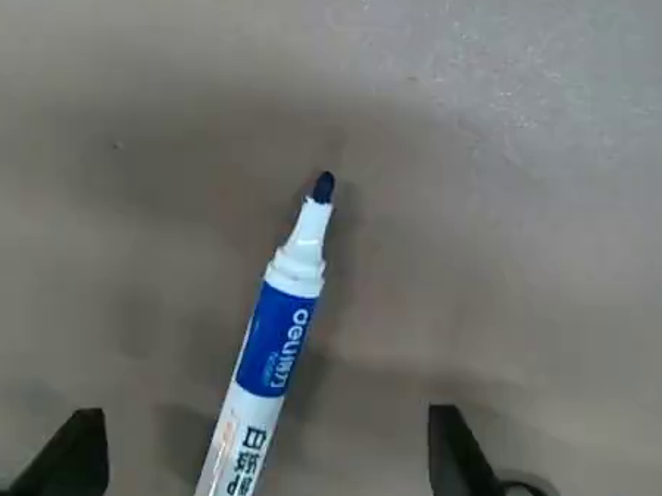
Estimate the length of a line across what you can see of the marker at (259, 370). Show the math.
Actual size: about 1.4 cm
Opposite edges: (235, 362), (288, 380)
Size in pixels = sqrt((288 - 235)^2 + (380 - 362)^2) = 56 px
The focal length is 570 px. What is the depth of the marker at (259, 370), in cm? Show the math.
Distance = focal length * actual size / size in pixels = 570 * 1.4 / 56 = 14.2 cm
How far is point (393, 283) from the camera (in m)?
0.148
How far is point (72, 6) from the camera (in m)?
0.144
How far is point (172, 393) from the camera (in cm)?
16.0
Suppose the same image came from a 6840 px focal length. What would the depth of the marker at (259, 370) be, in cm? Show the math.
Distance = focal length * actual size / size in pixels = 6840 * 1.4 / 56 = 171.0 cm
